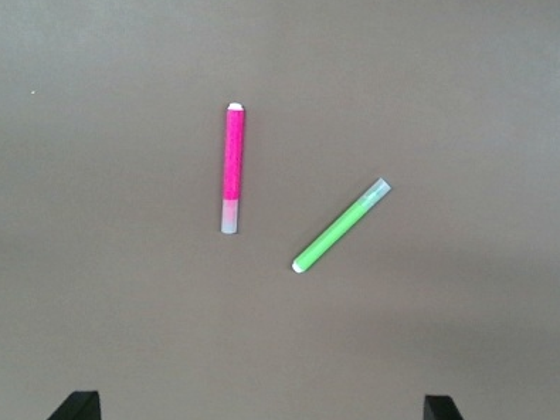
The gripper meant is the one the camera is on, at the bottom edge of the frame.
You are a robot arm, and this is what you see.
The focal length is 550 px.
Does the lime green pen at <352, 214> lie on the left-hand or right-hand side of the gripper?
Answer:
Right.
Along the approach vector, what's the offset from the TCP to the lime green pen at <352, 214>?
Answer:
40.6 cm.
